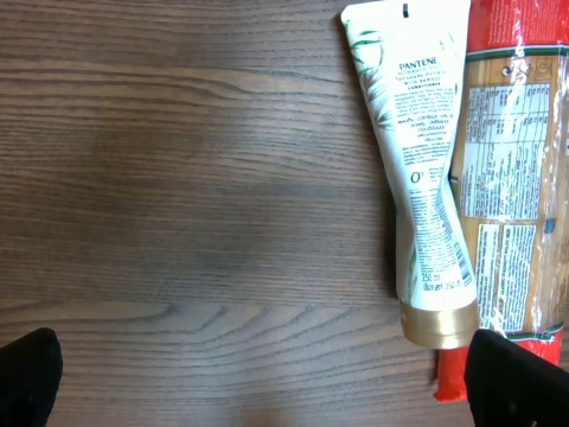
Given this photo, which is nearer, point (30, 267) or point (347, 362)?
point (30, 267)

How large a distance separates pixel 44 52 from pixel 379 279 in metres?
0.27

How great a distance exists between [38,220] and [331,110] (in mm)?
210

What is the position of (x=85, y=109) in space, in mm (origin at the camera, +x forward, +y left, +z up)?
(237, 127, 66)

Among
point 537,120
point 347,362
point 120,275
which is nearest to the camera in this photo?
point 537,120

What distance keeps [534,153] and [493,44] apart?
0.07 meters

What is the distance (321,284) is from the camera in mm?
282

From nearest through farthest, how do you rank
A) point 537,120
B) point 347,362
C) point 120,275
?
point 537,120, point 120,275, point 347,362

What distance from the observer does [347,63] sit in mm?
248

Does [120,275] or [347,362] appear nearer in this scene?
[120,275]

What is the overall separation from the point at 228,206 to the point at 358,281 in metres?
0.11

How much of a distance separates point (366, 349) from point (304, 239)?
0.337 ft

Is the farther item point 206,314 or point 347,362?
point 347,362

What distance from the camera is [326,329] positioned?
292mm

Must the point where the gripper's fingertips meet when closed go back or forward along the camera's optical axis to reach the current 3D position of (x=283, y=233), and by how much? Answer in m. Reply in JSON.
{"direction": "forward", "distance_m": 0.175}

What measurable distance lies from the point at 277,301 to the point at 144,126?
0.503 ft

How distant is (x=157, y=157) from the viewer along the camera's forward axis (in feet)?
0.82

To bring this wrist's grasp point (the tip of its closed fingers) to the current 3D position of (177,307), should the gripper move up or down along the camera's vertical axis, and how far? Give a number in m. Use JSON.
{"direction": "down", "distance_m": 0.034}

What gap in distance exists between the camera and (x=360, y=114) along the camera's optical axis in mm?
257

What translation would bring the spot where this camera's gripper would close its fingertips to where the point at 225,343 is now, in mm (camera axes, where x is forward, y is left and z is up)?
(191, 37, -63)

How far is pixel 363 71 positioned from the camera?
9.22 inches

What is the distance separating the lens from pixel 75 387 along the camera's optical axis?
0.921 feet

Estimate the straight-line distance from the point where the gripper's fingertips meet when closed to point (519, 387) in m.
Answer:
0.06

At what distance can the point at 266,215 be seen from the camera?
26.6 centimetres

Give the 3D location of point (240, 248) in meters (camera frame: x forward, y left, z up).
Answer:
(0.269, 0.032, -0.025)

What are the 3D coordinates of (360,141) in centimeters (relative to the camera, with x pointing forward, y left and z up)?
(26.1, -5.0, 4.8)

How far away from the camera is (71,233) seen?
0.25 meters
